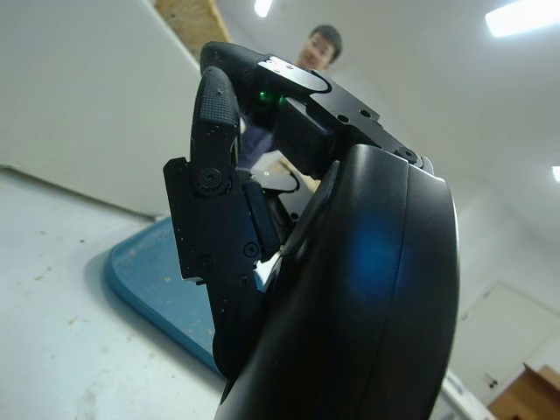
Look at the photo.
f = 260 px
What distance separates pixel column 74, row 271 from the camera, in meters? 0.177 meters or so.
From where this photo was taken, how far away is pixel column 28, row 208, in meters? Roughly 0.189 meters.
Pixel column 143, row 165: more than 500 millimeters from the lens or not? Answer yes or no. No
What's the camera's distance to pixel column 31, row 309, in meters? Around 0.137 meters.
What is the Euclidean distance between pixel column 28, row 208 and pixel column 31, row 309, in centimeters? About 8.9 centimeters, straight-line.
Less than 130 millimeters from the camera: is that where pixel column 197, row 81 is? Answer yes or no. No
